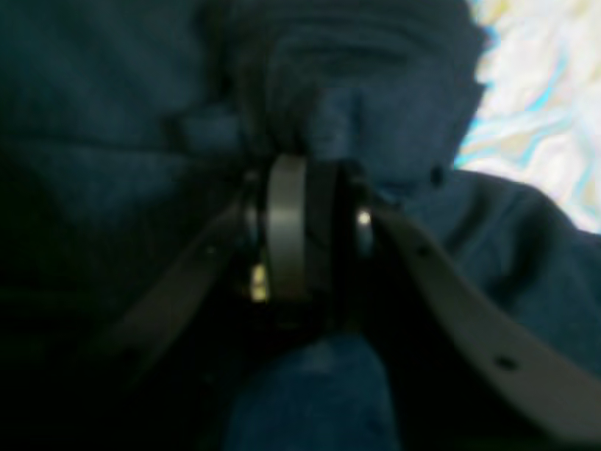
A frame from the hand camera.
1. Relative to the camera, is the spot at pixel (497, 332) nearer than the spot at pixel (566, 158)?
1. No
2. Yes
2
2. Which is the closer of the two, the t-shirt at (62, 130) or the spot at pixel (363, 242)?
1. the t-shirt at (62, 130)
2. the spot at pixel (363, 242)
2
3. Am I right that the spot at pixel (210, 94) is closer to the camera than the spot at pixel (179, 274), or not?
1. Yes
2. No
2
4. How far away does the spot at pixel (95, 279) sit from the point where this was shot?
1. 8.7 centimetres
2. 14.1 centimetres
2
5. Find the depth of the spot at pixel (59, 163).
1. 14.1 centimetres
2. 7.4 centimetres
1
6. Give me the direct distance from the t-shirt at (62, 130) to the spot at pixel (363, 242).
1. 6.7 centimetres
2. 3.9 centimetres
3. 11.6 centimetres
3
